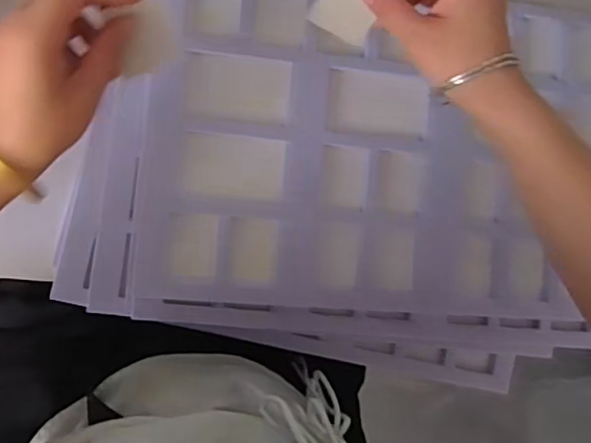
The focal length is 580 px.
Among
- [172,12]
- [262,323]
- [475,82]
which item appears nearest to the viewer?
[475,82]

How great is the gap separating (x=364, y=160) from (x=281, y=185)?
7.4 cm

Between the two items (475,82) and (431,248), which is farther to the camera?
(431,248)

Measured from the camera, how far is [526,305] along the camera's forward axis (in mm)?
554

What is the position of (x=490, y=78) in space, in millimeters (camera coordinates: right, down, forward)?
(118, -89, 376)

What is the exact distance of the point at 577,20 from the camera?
54.8 centimetres

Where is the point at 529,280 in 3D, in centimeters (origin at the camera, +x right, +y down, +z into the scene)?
(19.9, 4.9, 54.7)

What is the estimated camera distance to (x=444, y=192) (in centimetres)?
51.6

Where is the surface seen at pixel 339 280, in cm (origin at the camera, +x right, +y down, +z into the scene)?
(3.5, 4.9, 50.3)

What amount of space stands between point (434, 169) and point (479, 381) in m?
0.214

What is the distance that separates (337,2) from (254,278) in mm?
224

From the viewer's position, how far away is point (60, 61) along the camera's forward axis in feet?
0.989

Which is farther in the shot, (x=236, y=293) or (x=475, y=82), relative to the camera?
(x=236, y=293)

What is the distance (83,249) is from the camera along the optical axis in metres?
0.470

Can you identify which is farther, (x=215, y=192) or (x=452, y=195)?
(x=452, y=195)

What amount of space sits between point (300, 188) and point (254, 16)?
14.7cm

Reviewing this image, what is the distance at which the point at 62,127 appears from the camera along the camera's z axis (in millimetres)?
313

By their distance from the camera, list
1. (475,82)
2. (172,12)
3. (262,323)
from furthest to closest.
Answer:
(262,323) → (172,12) → (475,82)

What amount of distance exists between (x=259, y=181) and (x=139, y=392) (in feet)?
0.619

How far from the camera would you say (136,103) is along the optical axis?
0.449m

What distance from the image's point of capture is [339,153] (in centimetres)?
48.9

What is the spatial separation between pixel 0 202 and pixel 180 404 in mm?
201

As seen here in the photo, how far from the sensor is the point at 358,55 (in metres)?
0.501
